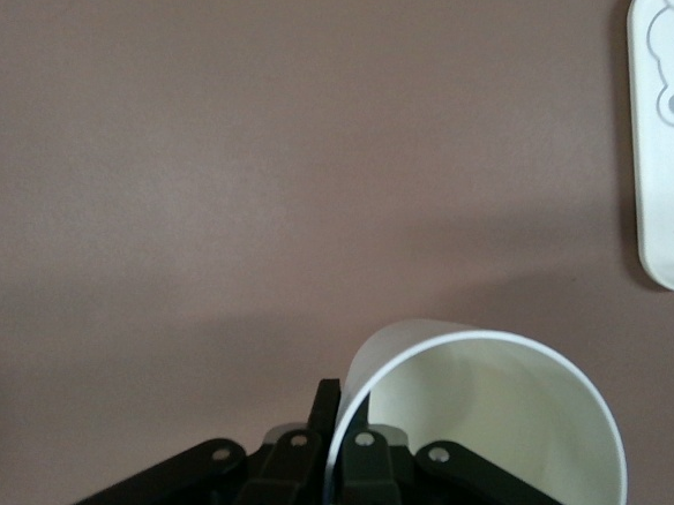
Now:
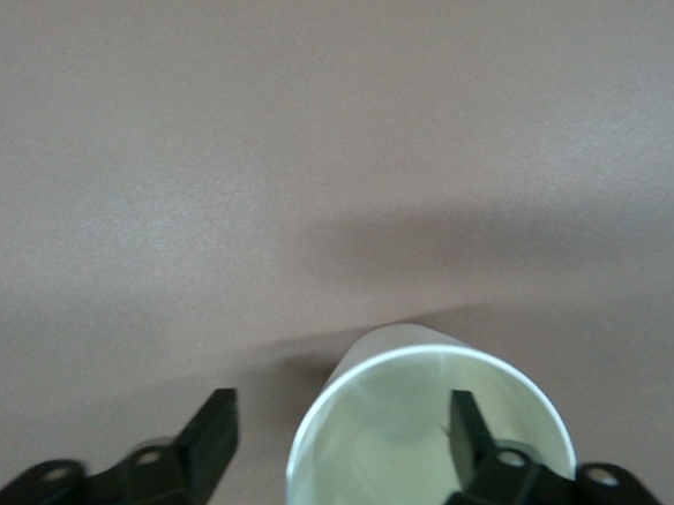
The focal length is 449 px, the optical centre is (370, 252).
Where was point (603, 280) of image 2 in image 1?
[449, 244]
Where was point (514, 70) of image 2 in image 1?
[397, 107]
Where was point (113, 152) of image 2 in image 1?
[143, 149]
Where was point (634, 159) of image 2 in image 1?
[473, 167]
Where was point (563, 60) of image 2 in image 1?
[430, 101]
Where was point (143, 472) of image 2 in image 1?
on the gripper
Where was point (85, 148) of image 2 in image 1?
[125, 146]
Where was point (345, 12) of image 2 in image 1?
[291, 65]
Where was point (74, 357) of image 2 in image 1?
[115, 276]
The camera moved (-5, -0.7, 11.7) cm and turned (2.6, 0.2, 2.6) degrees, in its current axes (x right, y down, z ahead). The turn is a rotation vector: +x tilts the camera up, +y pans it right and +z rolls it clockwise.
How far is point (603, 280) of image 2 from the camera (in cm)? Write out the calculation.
Same point in image 1: (449, 244)
Lens distortion: small
Without the rotation = (449, 244) rotated by (-2.6, -0.2, -2.6) degrees = (447, 261)
Shift in x = 447 - 603 = -156 px
Pixels from centre = 447 - 370 = 77 px
Depth = (focal length * move right - pixels from centre * move ahead) / shift = (449 * (-5) - 77 * 11.7) / (-156) = (-2245 - 900.9) / (-156) = -3145.9 / (-156) = 20.2 cm
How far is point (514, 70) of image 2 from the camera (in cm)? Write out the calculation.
Same point in image 1: (397, 107)
Lens distortion: small
Without the rotation = (397, 107) rotated by (-2.6, -0.2, -2.6) degrees = (389, 128)
Shift in x = 389 - 514 = -125 px
Pixels from centre = 389 - 370 = 19 px
Depth = (focal length * move right - pixels from centre * move ahead) / shift = (449 * (-5) - 19 * 11.7) / (-125) = (-2245 - 222.3) / (-125) = -2467.3 / (-125) = 19.7 cm
